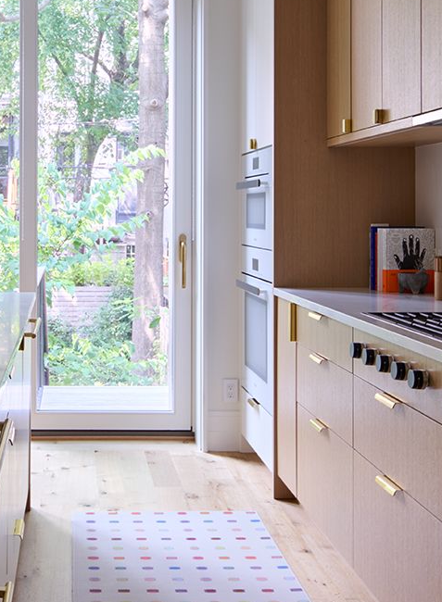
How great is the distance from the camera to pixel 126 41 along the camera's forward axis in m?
4.63

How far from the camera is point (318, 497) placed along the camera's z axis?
3.27 metres

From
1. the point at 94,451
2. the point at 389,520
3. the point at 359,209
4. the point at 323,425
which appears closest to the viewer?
the point at 389,520

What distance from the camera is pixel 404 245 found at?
3.52 m

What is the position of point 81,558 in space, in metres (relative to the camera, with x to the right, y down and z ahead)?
(-0.46, 0.84, 3.16)

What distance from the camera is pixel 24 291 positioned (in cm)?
463

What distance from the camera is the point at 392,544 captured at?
2.51 metres

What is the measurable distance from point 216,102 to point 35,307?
4.30 ft

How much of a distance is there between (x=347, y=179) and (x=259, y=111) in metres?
0.53

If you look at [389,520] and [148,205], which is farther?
[148,205]

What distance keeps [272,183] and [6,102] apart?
1.65 meters

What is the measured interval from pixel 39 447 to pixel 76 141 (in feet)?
4.95

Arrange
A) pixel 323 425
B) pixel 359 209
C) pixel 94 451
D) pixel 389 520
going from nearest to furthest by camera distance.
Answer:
pixel 389 520, pixel 323 425, pixel 359 209, pixel 94 451

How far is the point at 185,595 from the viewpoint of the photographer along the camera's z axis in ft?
9.53

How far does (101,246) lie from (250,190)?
3.15 feet

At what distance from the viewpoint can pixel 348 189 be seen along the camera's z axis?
3.77 meters

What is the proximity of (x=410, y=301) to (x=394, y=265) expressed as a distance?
0.38 m

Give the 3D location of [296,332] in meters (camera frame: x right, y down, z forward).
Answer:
(0.27, 0.11, 3.51)

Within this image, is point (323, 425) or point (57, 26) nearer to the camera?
point (323, 425)

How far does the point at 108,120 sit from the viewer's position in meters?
4.66

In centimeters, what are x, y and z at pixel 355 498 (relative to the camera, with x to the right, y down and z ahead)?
(38, 56, 284)

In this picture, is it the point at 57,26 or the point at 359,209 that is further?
the point at 57,26

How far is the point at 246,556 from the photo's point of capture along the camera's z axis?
10.6 feet
